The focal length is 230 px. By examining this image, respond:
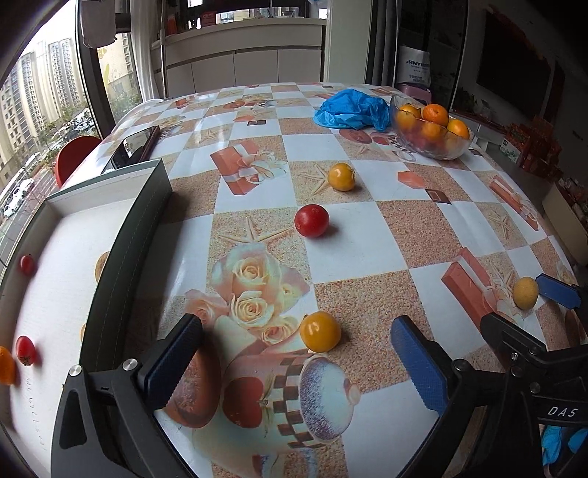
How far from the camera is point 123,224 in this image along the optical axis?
0.11 m

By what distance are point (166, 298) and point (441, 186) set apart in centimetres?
26.8

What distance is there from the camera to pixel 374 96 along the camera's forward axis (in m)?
0.42

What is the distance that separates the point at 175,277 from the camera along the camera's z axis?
5.15 inches

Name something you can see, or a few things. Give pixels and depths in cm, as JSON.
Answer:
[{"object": "red cherry tomato", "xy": [311, 220], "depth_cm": 13.9}, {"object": "yellow cherry tomato", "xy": [320, 331], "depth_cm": 9.7}, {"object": "box", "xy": [154, 191], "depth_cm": 15.1}]

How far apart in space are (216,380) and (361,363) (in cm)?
7.4

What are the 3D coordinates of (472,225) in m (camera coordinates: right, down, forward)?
(0.166, -0.024, 0.166)

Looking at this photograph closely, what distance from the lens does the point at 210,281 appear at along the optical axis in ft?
0.43

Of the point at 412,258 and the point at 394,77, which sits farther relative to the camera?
the point at 394,77

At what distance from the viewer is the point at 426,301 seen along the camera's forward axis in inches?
4.81

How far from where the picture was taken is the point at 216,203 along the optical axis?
0.564 ft

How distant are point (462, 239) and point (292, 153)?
184 mm

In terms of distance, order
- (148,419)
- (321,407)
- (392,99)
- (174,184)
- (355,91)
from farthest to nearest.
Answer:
1. (355,91)
2. (392,99)
3. (174,184)
4. (321,407)
5. (148,419)

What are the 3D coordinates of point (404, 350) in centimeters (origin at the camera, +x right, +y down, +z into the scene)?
(5.0, 4.6, 9.0)

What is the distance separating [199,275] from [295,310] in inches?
2.49

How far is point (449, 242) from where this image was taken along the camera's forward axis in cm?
15.2

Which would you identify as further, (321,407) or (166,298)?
(166,298)

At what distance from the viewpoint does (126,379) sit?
52mm
